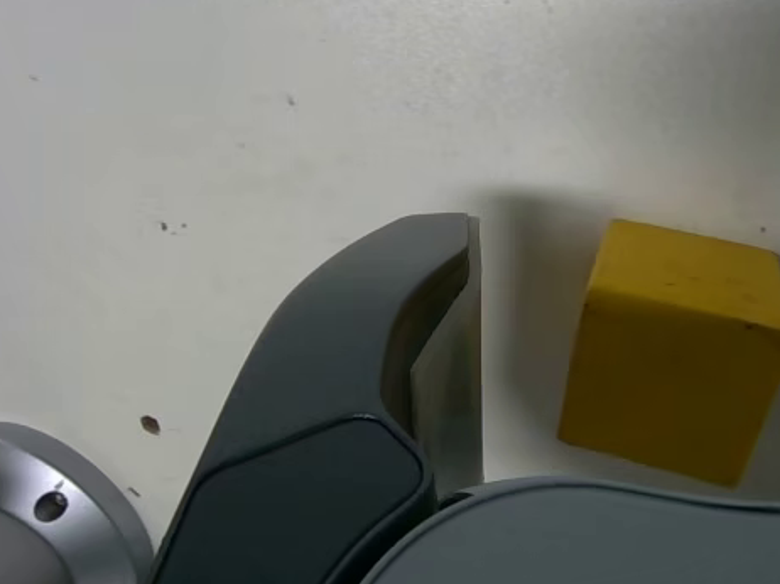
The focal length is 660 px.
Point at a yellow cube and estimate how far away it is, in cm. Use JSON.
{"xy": [674, 346], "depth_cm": 12.2}
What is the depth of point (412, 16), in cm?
15.0
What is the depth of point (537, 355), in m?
0.182
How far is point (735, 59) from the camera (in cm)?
13.5
